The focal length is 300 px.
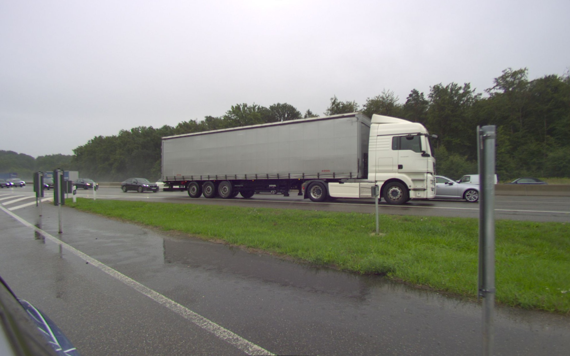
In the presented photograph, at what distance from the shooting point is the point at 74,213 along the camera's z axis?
12977 mm

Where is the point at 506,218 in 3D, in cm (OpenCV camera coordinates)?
(573, 102, 751)

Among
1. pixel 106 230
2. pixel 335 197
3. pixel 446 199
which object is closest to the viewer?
pixel 106 230

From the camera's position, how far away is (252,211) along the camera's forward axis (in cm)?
1082

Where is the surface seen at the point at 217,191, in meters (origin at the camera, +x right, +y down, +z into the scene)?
(-3.81, 0.82, 17.77)

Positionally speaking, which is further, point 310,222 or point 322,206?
point 322,206

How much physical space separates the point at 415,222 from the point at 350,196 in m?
5.61

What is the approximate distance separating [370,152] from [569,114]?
7706cm

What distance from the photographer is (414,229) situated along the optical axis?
289 inches

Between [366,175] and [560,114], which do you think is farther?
[560,114]

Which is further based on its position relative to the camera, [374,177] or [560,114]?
[560,114]

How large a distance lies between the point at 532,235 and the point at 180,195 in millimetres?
17412

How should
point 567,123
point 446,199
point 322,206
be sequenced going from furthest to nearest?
point 567,123
point 446,199
point 322,206

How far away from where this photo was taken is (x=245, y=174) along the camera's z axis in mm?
16449

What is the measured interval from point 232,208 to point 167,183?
10.5 meters

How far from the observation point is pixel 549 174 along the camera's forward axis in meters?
55.1

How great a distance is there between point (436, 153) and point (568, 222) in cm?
6880

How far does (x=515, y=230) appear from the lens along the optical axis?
21.7 ft

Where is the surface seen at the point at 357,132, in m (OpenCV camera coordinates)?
(3.50, -1.96, 13.46)

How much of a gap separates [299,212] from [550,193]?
865 inches

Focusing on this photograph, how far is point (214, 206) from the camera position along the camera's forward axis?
40.2ft

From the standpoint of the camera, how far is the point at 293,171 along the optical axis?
14.9 meters

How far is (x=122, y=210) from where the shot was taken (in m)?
13.2
